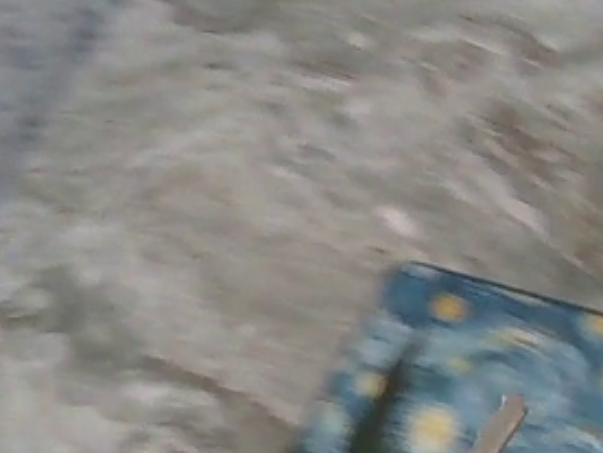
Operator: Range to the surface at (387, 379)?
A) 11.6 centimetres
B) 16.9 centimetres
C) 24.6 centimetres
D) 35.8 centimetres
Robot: D
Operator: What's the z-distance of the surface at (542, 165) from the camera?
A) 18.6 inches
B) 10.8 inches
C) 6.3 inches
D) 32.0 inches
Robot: A
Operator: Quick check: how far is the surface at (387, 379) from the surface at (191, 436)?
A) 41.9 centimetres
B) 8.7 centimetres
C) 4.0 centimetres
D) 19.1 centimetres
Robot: D
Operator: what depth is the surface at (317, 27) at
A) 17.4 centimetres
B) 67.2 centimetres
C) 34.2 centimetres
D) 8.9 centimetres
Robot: B
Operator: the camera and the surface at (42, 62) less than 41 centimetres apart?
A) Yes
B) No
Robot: B
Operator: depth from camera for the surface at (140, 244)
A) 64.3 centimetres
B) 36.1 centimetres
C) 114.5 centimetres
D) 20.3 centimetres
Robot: A
